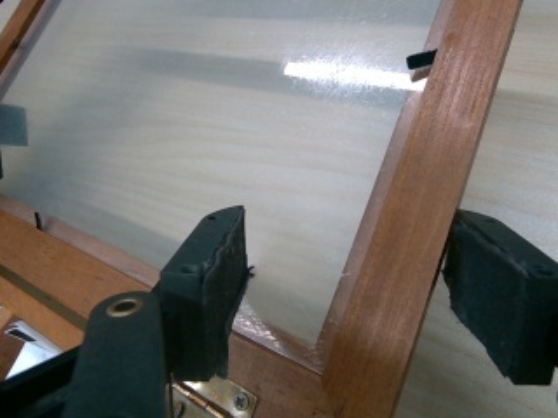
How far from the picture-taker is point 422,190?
0.281 ft

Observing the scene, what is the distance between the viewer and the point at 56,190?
24.9 centimetres

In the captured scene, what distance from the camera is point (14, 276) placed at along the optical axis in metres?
0.14

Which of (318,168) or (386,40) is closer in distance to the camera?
(318,168)

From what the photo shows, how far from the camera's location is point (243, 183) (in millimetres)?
196

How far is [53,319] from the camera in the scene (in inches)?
4.96

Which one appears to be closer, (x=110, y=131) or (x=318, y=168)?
(x=318, y=168)

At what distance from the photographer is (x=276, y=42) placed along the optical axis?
0.24 meters

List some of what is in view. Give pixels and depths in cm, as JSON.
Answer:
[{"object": "brass hinge", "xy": [206, 396], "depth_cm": 8.5}]

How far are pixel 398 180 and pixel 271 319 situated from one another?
9.1 cm

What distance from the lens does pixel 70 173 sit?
0.25 metres

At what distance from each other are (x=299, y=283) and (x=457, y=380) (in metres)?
0.07

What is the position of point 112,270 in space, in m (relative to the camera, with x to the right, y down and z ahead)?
(-0.051, 0.019, 0.121)

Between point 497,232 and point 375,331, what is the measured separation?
3.3cm

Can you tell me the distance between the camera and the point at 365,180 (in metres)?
0.17

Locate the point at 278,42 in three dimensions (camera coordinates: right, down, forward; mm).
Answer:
(0, -106, 242)

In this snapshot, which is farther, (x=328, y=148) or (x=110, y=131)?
(x=110, y=131)
